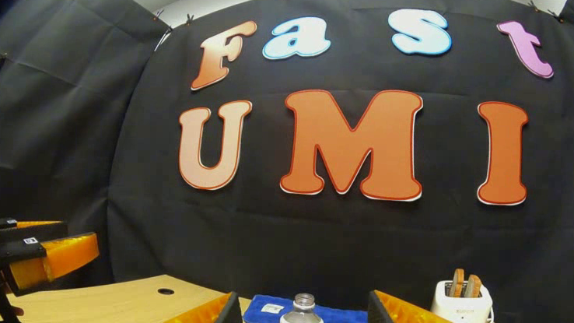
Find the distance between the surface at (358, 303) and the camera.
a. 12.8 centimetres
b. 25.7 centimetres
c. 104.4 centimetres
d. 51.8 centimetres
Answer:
d
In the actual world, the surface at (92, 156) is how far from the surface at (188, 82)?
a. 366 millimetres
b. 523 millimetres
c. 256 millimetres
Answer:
b
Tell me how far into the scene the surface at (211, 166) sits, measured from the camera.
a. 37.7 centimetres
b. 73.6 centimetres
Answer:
b
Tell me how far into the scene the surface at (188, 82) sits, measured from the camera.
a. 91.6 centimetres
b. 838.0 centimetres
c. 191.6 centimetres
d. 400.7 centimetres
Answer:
a
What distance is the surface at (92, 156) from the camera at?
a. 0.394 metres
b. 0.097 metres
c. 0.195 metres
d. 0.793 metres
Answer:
d
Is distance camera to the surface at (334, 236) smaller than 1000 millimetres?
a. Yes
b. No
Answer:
a
